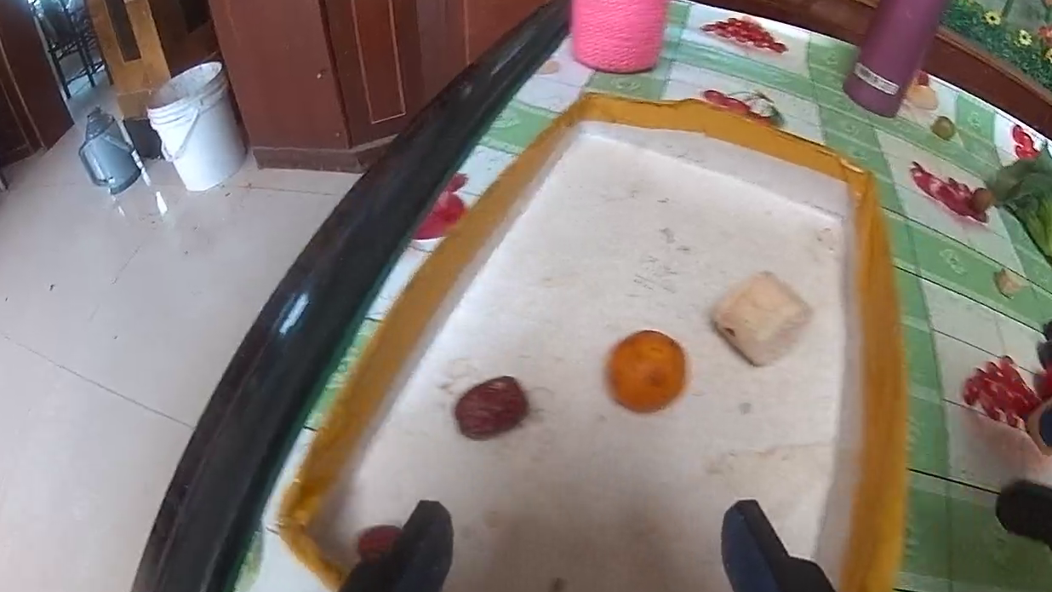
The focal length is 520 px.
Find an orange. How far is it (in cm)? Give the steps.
Location: (646, 365)
Opposite edges: (644, 331), (649, 411)
Size in the image = sqrt((649 - 644)**2 + (411 - 331)**2) = 80 px
Actual size ~ 3.1 cm
Distance from the camera = focal length * actual size / size in the image = 520 * 3.1 / 80 = 20.1 cm
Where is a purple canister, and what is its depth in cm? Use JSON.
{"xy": [906, 27], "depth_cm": 32.4}
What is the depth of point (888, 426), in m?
0.172
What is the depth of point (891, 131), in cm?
39.1
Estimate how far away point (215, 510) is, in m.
0.165
